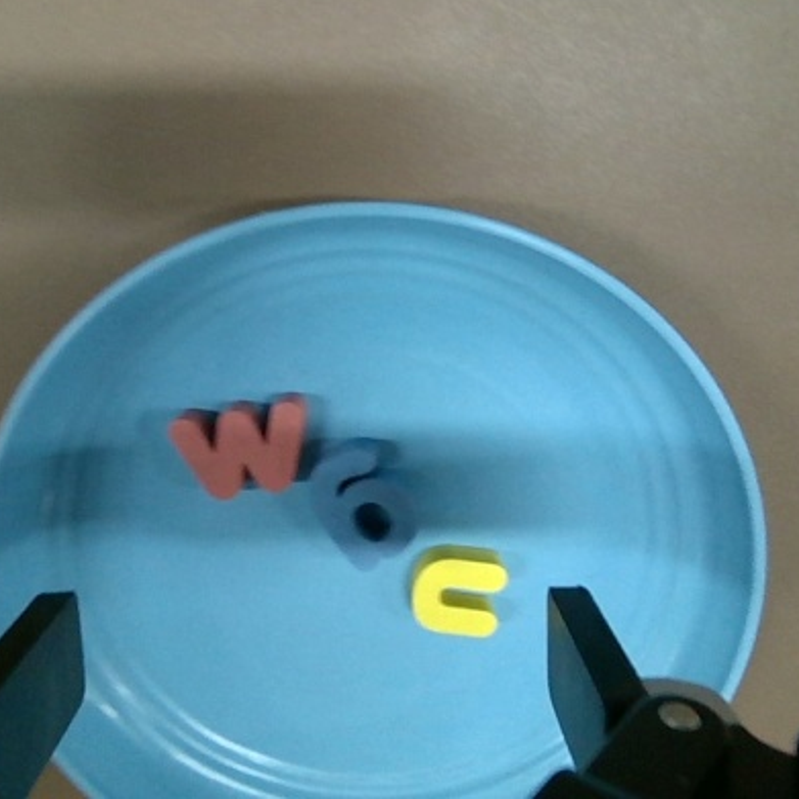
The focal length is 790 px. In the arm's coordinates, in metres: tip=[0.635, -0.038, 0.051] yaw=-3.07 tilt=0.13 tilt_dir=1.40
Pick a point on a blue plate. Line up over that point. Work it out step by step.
Blue plate: pixel (571, 391)
Spot straight below the gripper: (330, 502)
Offset right in the image ≈ 0.063 m
Offset up in the image ≈ 0.028 m
Image right, in the arm's axes = (cos(yaw), sin(yaw)) = (cos(-3.07), sin(-3.07)) = (-0.997, -0.072)
Image up, in the arm's axes = (-sin(yaw), cos(yaw)) = (0.072, -0.997)
Move = offset right × image right + offset up × image up = 0.063 × (-0.997, -0.072) + 0.028 × (0.072, -0.997) = (-0.061, -0.032) m
Target = tip + move = (0.635, -0.038) + (-0.061, -0.032) = (0.574, -0.070) m
Length of the move = √((-0.061)² + (-0.032)²) = 0.069 m
Lined up before moving (within 0.02 m)? 0.069 ≥ 0.02, so no
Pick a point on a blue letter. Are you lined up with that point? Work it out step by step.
Blue letter: pixel (368, 513)
Spot straight below the gripper: (330, 502)
Offset right in the image ≈ 0.011 m
Offset up in the image ≈ -0.005 m
Image right, in the arm's axes = (cos(yaw), sin(yaw)) = (cos(-3.07), sin(-3.07)) = (-0.997, -0.072)
Image up, in the arm's axes = (-sin(yaw), cos(yaw)) = (0.072, -0.997)
Move = offset right × image right + offset up × image up = 0.011 × (-0.997, -0.072) + (-0.005) × (0.072, -0.997) = (-0.011, 0.004) m
Target = tip + move = (0.635, -0.038) + (-0.011, 0.004) = (0.624, -0.034) m
Length of the move = √((-0.011)² + 0.004²) = 0.012 m
Lined up (within 0.02 m)? 0.012 < 0.02, so yes
